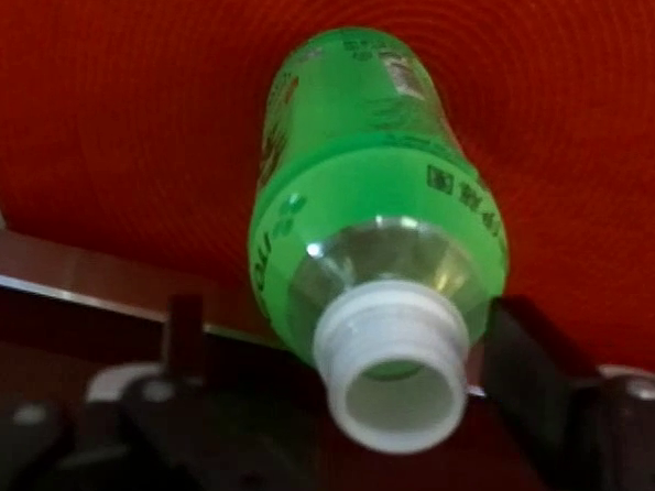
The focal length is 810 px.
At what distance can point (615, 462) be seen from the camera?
4.19 inches

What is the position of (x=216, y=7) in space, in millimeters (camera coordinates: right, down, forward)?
(-46, -98, 331)

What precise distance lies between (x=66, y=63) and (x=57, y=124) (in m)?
0.03

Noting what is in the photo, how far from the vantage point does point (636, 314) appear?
40.4 centimetres

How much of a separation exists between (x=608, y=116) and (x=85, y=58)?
22.2cm

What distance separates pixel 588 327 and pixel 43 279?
0.26m

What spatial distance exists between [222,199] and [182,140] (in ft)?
0.11

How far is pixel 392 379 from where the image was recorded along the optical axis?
179mm

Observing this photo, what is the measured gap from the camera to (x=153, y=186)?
0.36m

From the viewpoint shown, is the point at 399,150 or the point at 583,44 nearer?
the point at 399,150

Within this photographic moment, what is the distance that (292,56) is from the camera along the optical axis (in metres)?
0.32

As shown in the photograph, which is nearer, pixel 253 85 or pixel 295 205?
pixel 295 205

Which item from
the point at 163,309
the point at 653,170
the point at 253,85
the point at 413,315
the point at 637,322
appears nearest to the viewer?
the point at 413,315

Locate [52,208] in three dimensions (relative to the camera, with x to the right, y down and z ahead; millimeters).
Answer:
(-130, -18, 367)

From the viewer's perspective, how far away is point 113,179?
363 mm

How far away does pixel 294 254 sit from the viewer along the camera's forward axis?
0.651ft

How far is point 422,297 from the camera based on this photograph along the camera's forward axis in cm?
18.0

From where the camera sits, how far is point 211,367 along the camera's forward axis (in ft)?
1.01

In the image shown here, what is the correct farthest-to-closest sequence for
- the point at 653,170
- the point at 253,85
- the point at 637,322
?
the point at 637,322, the point at 653,170, the point at 253,85

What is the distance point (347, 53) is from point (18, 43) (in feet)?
0.48

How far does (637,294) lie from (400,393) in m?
0.25

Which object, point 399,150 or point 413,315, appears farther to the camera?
point 399,150

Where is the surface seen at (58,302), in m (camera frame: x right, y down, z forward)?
(-0.107, 0.023, 0.310)
